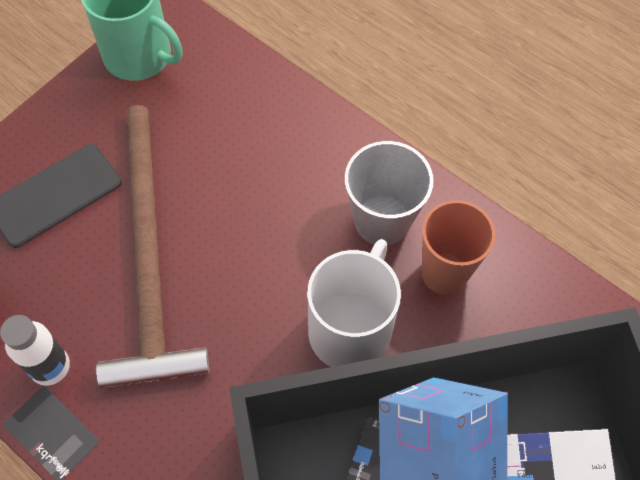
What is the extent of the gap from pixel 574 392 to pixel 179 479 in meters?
0.407

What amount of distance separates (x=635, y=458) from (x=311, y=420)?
31.6 cm

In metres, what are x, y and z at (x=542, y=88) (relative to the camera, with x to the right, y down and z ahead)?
(0.521, -0.355, 2.008)

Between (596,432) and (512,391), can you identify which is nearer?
(596,432)

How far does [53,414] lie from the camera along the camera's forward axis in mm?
866

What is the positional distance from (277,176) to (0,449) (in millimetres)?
977

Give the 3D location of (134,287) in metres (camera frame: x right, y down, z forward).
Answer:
(-0.201, 0.051, 0.927)

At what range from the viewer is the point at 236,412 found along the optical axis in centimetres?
74.7

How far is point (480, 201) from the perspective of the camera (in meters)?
0.976

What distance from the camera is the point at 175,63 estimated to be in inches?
40.09

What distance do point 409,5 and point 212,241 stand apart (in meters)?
1.342

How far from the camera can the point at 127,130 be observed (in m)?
1.015

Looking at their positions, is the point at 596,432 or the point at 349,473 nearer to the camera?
the point at 596,432

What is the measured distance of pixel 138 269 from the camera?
91.2 cm

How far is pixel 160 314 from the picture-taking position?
0.894 metres

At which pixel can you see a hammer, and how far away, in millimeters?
(147, 279), 904 millimeters

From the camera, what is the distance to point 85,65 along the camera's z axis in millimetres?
1056

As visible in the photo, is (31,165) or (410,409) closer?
(410,409)
